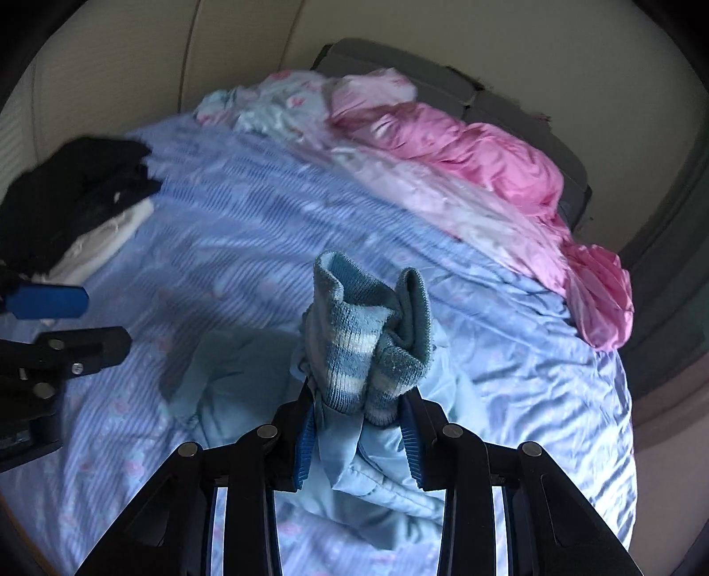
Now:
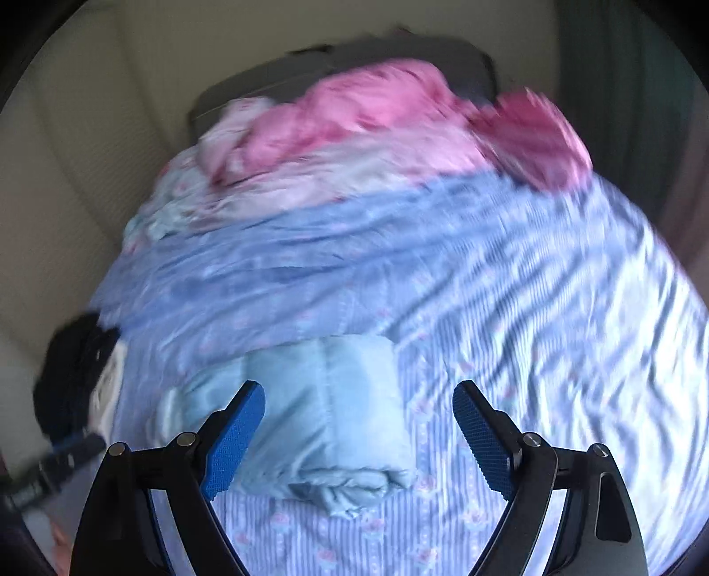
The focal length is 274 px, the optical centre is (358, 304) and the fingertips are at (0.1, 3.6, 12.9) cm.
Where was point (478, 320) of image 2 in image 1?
[517, 414]
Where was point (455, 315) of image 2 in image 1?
[505, 402]
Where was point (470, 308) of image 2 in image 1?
[516, 401]
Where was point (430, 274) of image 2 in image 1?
[503, 356]
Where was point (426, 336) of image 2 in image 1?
[484, 407]
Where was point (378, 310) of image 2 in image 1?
[459, 363]
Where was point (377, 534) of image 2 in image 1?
[386, 568]
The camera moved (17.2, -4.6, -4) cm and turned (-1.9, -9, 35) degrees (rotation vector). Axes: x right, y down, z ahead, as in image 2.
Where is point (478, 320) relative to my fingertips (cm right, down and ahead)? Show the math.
Same point in image 1: (517, 414)
Lens distortion: too large to triangulate
Depth ≈ 32.3 cm
Right of the camera ≈ 15.2 cm
Down from the camera ≈ 2.0 cm
From the fingertips = (right, down, depth) − fingertips = (15.2, 2.0, 32.3) − (0.1, 3.6, 12.9) = (15.1, -1.6, 19.4) cm
Between the fingers? no
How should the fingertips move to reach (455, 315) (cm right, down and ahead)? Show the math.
Same point in image 1: (505, 402)
Lens distortion: too large to triangulate
Depth ≈ 33.3 cm
Right of the camera ≈ 12.4 cm
Down from the camera ≈ 1.4 cm
From the fingertips = (right, down, depth) − fingertips = (12.4, 1.4, 33.3) − (0.1, 3.6, 12.9) = (12.3, -2.2, 20.4) cm
Between the fingers? no
